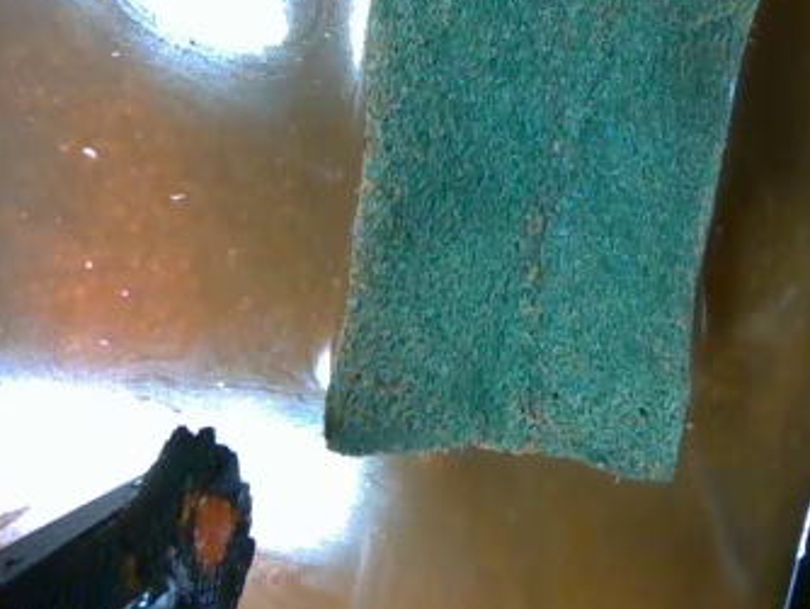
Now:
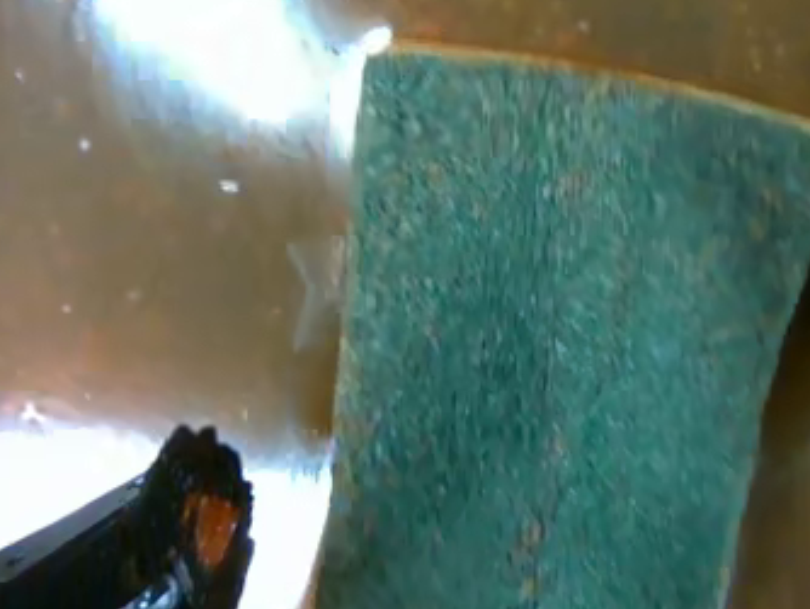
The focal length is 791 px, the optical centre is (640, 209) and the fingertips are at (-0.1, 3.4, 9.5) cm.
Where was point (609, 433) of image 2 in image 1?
[601, 127]
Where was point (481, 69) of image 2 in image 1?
out of view
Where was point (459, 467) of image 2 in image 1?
[473, 150]
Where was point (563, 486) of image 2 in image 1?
[563, 181]
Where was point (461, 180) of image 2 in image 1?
out of view
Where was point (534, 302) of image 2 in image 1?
[536, 10]
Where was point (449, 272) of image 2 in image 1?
out of view
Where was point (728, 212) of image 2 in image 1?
out of view
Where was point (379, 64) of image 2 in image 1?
out of view
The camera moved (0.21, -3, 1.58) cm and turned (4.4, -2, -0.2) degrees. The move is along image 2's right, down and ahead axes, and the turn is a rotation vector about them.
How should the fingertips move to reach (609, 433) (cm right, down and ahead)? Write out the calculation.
Same point in image 1: (601, 127)
Lens distortion: small
Corrected for the turn = (601, 127) rotated by (-4.4, 2, 0.2) degrees = (629, 188)
Shift in y = 188 − 433 = -245 px
Pixels from centre = 188 − 209 = -21 px
Depth = (focal length × move down − pixels from centre × move ahead) / shift = (791 × (-3) − (-21) × 1.58) / (-245) = (-2373 − (-33.18)) / (-245) = -2339.82 / (-245) = 9.6 cm
Right of the camera = (x − centre x) × depth / focal length = (609 − 640) × 9.6 / 791 = -0.4 cm
Down from the camera = (y − centre y) × depth / focal length = (433 − 209) × 9.6 / 791 = 2.7 cm
Offset = (right, down, depth) − fingertips = (-0.4, 2.7, 9.6) − (-0.1, 3.4, 9.5) = (-0.3, -0.7, 0.1) cm
If I closed now, would that point be between the fingertips? yes
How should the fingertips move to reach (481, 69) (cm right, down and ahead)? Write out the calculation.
Same point in image 1: out of view, so can't triangulate
Estimated depth ≈ 8.6 cm
Right of the camera = (x − centre x) × depth / focal length = (481 − 640) × 8.6 / 791 = -1.7 cm
Down from the camera = (y − centre y) × depth / focal length = (69 − 209) × 8.6 / 791 = -1.5 cm
Offset = (right, down, depth) − fingertips = (-1.7, -1.5, 8.6) − (-0.1, 3.4, 9.5) = (-1.6, -4.9, -0.9) cm
If I closed now, would that point be between the fingertips? no
